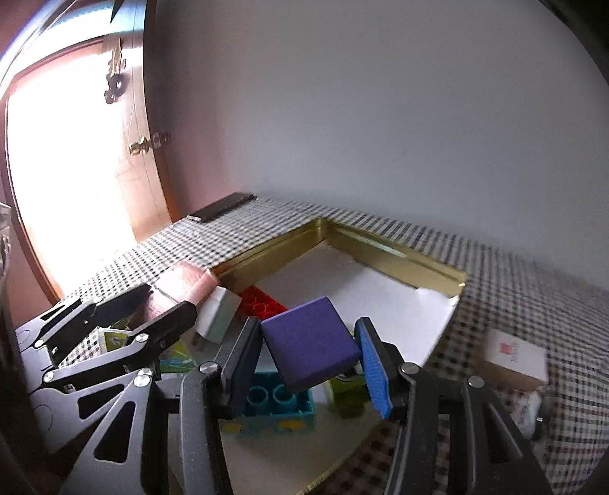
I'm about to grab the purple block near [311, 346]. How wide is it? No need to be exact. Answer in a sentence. The physical width of the purple block near [311, 346] comes out to 0.04 m.
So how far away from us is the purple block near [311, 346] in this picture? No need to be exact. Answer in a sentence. The camera is separated from the purple block near [311, 346] by 0.10 m.
